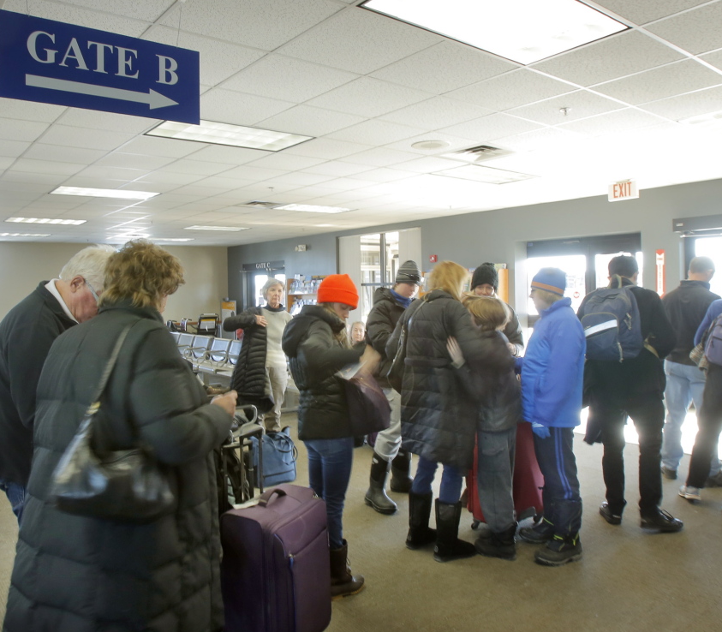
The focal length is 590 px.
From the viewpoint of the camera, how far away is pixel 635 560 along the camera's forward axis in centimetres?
307

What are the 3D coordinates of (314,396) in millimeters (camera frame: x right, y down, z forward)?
(-208, 357, 2636)

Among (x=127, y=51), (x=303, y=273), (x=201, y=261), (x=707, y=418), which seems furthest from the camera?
(x=201, y=261)

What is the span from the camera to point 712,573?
2936 mm

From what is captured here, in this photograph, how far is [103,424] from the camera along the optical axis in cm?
135

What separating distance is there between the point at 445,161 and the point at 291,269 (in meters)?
9.02

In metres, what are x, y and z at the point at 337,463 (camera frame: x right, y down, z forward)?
(-0.10, 0.66, 2.63)

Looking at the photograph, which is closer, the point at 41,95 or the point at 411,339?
the point at 41,95

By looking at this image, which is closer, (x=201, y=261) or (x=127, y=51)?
(x=127, y=51)

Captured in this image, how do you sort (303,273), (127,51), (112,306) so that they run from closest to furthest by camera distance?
(112,306), (127,51), (303,273)

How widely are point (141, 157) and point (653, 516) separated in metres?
4.91

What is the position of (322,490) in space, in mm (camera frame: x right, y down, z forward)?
(-177, 791, 2690)

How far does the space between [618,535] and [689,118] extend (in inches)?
124

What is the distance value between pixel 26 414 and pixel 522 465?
258cm

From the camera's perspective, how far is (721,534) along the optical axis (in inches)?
133

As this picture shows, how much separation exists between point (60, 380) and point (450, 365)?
72.8 inches

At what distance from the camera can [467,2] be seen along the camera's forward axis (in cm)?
262

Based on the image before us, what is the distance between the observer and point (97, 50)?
232cm

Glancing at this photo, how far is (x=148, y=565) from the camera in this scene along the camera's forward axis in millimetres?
1373

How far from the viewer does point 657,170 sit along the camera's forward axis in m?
6.56

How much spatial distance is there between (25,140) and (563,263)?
728 cm

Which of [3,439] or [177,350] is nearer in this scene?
[177,350]

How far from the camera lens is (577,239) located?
8705 millimetres
